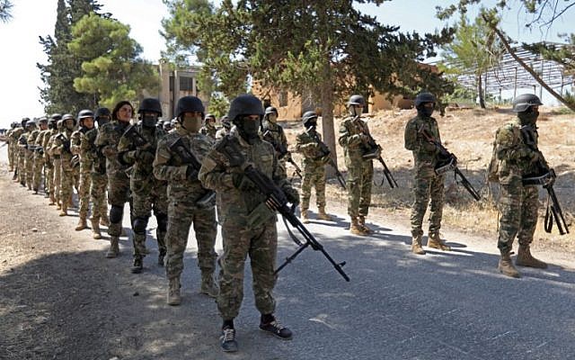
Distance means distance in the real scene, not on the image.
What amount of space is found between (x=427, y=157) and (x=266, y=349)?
12.1 feet

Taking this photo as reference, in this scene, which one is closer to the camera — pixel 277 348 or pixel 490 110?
pixel 277 348

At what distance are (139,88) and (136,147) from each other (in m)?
28.7

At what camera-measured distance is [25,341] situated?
4000 millimetres

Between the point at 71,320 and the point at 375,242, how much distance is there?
421cm

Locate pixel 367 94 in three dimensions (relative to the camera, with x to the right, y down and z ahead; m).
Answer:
(2.20, -2.35, 13.23)

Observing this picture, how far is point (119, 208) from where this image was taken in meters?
6.49

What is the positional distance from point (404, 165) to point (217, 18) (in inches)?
302

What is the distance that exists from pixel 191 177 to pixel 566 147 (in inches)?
586

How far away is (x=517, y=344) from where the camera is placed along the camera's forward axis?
373 centimetres

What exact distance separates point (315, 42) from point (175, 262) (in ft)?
28.2

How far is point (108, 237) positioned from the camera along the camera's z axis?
786 cm

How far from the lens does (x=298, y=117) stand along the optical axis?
29156 millimetres

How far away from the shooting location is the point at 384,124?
22281 mm

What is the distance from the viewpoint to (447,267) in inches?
227

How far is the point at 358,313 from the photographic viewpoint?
4348mm

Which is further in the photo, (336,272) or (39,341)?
(336,272)

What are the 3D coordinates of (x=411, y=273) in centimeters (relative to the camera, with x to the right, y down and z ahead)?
(142, 107, 555)

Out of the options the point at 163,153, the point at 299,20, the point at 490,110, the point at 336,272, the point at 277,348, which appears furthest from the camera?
the point at 490,110

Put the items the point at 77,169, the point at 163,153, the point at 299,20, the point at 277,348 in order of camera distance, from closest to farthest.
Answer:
the point at 277,348 < the point at 163,153 < the point at 77,169 < the point at 299,20

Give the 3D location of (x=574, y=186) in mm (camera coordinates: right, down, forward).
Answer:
(7023, 165, 11820)

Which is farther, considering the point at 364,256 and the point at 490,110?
the point at 490,110

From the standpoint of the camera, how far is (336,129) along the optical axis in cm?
2322
